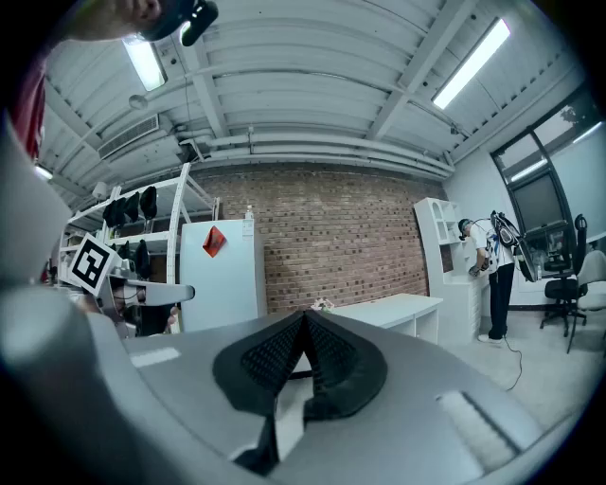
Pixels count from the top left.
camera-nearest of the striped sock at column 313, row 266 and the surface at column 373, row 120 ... Striped sock not visible.
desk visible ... 1.
